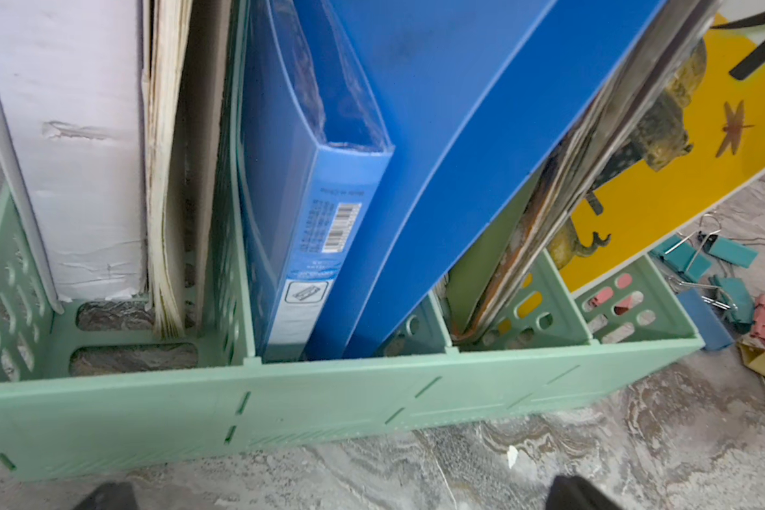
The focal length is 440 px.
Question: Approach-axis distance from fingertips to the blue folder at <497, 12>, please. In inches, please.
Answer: 1.2

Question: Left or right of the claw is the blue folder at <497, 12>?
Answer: right

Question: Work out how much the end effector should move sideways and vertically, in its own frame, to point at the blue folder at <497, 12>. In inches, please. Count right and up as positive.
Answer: 1.2, 3.5

